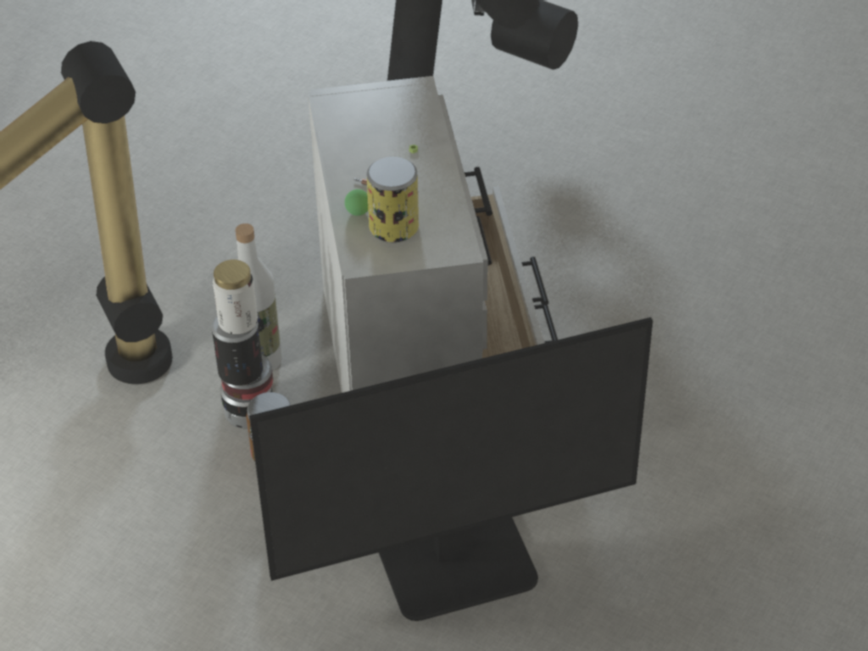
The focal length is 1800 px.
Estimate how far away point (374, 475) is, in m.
2.572
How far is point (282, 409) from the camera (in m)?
2.421
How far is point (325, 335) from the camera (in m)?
3.145
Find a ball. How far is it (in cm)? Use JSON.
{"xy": [357, 202], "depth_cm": 267.5}
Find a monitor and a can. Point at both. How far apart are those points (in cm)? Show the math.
Monitor: pixel (452, 465), depth ≈ 261.3 cm
Can: pixel (237, 355), depth ≈ 286.3 cm
Gap across the image ≈ 37.3 cm
Depth gap = 286.3 - 261.3 = 25.0 cm
Distance = √(gap across the image² + depth gap²) = √(37.3² + 25.0²) = 44.9 cm
